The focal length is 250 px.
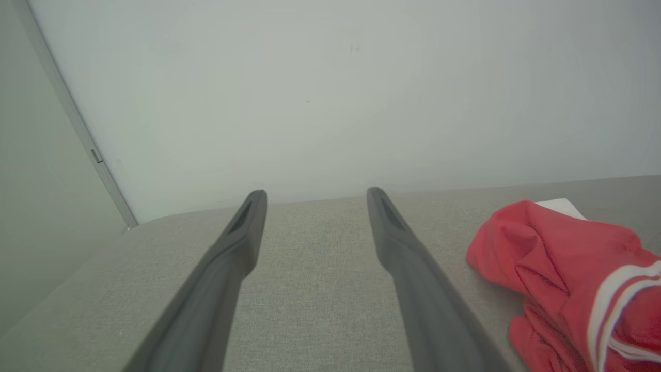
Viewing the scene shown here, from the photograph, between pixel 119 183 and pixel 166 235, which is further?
pixel 119 183

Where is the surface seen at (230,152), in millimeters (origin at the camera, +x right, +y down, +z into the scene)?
(-245, -61, 618)

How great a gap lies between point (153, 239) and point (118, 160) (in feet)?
1.214

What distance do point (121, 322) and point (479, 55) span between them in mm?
714

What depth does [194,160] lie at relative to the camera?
63.4 cm

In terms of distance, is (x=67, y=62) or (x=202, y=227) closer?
(x=202, y=227)

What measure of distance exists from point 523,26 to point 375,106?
0.324m

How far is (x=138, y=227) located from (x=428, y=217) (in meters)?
0.540

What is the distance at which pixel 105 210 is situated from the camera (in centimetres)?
63.9

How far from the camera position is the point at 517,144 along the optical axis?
573mm

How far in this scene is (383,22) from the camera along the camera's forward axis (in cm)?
48.9

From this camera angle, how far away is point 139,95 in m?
0.571

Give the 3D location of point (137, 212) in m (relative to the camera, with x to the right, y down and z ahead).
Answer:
(-0.560, 0.104, 0.717)

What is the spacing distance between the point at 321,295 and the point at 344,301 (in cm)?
2.6

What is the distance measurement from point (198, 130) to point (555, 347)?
0.683 m

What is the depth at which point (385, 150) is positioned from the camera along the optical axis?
0.595 meters

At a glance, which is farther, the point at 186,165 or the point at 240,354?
the point at 186,165

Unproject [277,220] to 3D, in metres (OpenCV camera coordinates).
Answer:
(-0.089, 0.073, 0.426)

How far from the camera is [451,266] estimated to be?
0.278 meters

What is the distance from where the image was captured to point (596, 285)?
0.528 feet

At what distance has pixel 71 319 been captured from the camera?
0.921ft

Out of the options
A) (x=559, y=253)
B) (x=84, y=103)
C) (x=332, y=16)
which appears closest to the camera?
(x=559, y=253)

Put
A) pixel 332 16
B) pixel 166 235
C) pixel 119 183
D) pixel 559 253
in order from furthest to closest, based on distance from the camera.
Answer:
1. pixel 119 183
2. pixel 332 16
3. pixel 166 235
4. pixel 559 253
